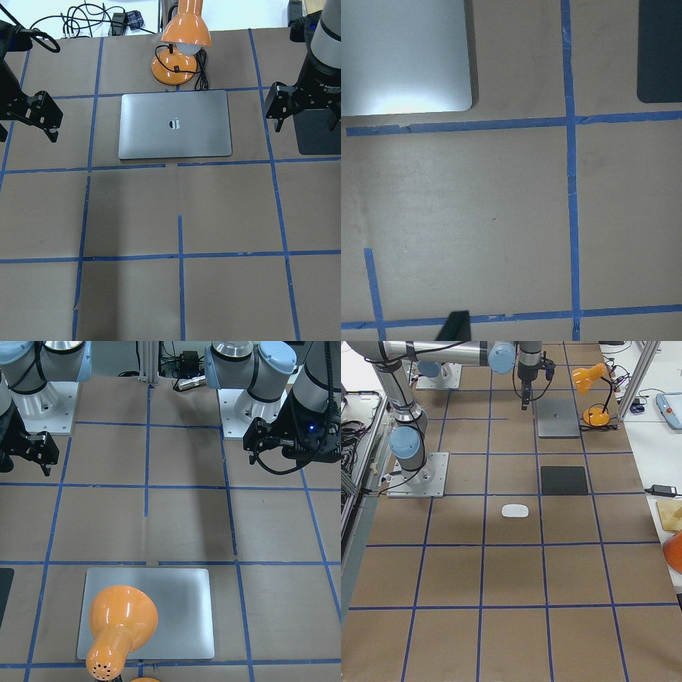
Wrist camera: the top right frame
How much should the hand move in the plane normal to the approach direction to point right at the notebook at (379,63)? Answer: Left: 19.6 cm, up: 16.9 cm
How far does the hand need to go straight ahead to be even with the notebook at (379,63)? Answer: Around 24.1 cm
